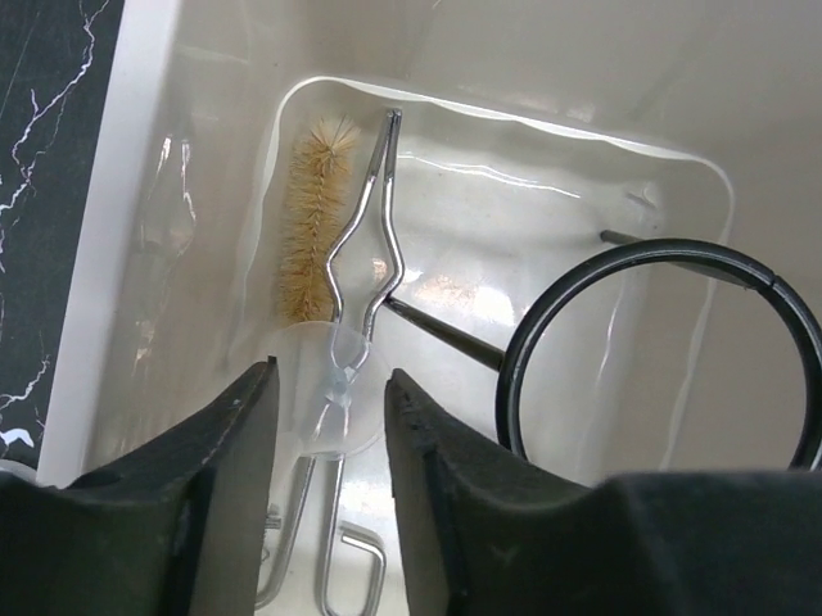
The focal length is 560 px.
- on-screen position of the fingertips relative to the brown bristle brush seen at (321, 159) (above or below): Below
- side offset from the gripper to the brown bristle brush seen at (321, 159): Left 4 mm
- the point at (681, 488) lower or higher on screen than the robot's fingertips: Lower
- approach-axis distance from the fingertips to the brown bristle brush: 118 mm
